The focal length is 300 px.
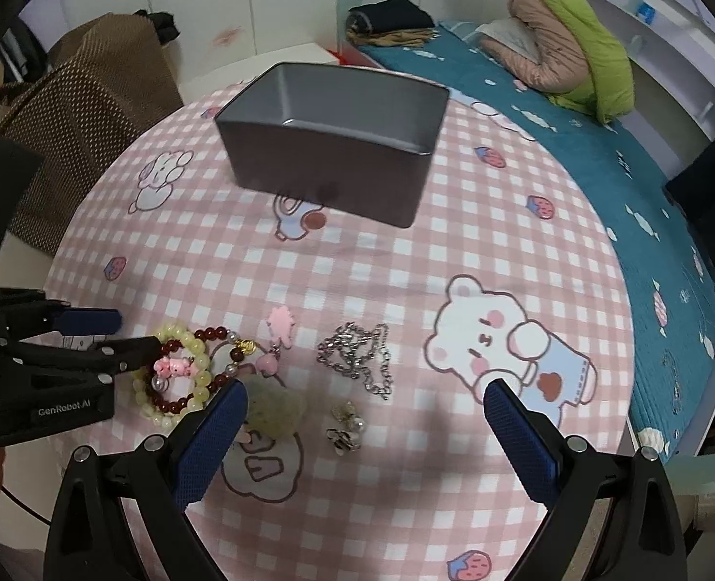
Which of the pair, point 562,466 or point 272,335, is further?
point 272,335

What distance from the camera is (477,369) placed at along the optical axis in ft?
0.543

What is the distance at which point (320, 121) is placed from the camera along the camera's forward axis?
243 millimetres

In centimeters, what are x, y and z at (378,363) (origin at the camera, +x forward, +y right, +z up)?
(16.7, 1.2, -4.1)

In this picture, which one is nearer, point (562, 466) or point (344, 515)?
point (562, 466)

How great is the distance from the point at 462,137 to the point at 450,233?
0.123 m

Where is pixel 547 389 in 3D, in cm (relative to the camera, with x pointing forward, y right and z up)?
(15.9, 12.4, -6.4)

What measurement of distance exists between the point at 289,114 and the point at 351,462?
285 mm

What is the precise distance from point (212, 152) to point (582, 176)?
0.924 meters

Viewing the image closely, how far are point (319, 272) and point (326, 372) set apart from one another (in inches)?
2.48

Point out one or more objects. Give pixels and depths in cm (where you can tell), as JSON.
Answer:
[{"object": "silver chain", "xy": [360, 355]}, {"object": "dark red bead bracelet", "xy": [211, 334]}, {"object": "teal sheet", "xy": [607, 177], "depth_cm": 67.0}, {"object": "green pompom", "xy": [273, 407], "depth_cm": 14.8}, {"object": "open grey metal box", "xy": [336, 138], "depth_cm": 14.9}, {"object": "brown cushion", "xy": [75, 124]}]

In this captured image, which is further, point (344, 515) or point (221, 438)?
point (344, 515)

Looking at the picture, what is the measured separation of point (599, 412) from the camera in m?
0.150

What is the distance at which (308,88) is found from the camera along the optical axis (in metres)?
0.210

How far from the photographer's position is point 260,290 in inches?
7.20

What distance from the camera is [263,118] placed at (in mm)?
212

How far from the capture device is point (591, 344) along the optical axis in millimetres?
170

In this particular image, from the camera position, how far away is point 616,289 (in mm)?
189
